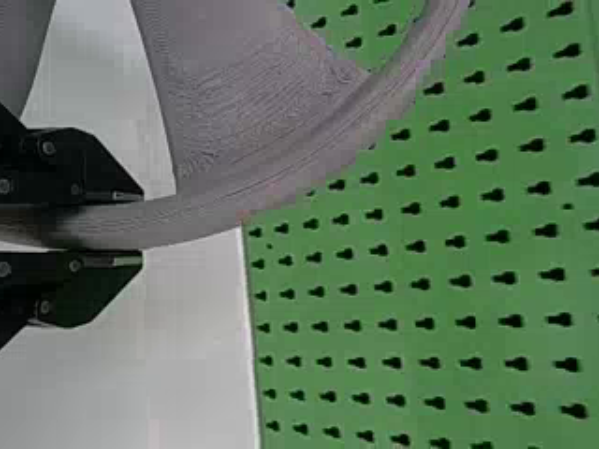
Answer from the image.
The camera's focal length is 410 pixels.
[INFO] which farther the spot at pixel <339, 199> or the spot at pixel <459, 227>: spot at pixel <339, 199>
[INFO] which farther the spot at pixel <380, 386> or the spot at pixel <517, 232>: spot at pixel <380, 386>
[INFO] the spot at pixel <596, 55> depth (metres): 0.439
